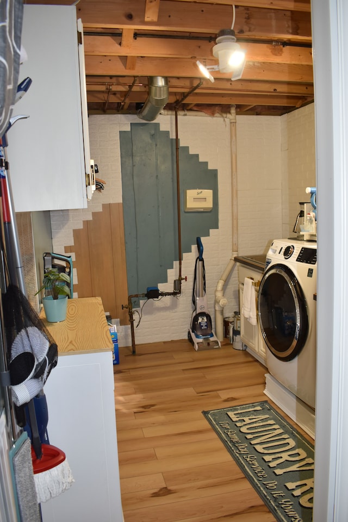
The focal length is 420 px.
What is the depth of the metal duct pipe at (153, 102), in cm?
326.8
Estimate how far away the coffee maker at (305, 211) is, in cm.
281.2
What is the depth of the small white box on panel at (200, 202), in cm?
430.1
